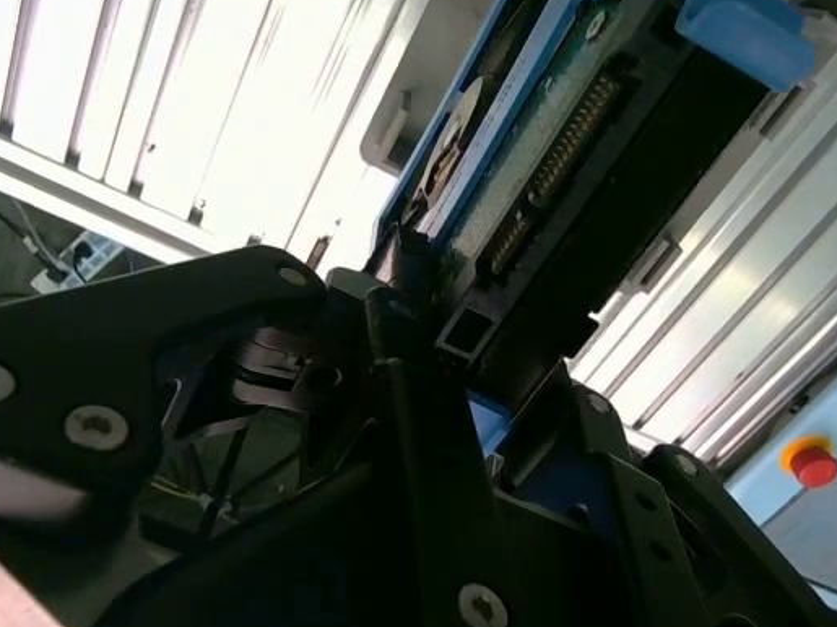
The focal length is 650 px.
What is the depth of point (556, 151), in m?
0.104
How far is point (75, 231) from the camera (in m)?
1.314
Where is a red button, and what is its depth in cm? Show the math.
Location: (815, 465)
Endpoints: (797, 451), (830, 483)
Apparent size = √((830 - 797)² + (483 - 451)²) = 46 px
True size ≈ 3.0 cm
Distance = focal length · true size / apparent size = 650 · 3.0 / 46 = 42.4 cm
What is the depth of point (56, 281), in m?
1.349
